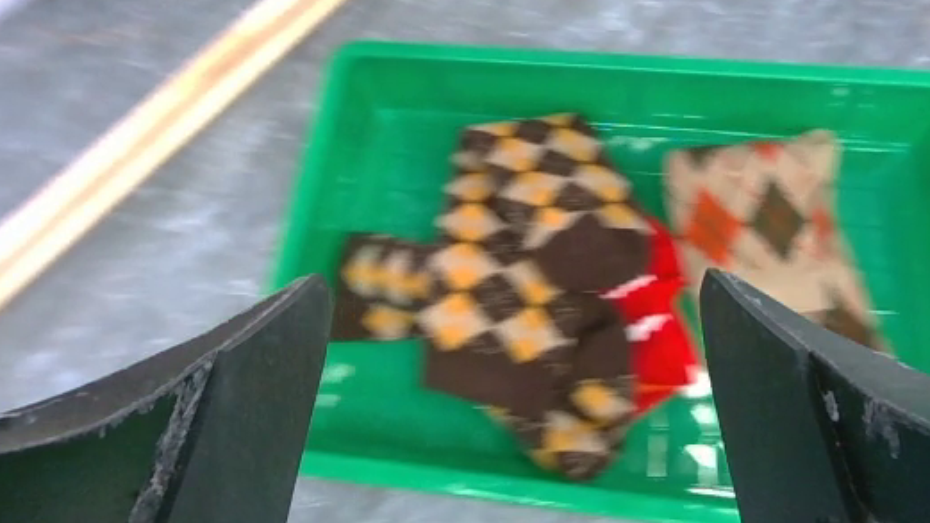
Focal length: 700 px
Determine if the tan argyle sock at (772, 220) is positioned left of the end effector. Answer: no
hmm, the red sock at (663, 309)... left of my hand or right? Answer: right
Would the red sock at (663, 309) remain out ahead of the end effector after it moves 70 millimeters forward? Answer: yes
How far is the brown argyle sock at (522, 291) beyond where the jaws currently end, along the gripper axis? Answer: 106 millimeters
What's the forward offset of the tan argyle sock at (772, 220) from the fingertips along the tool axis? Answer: 159 millimeters
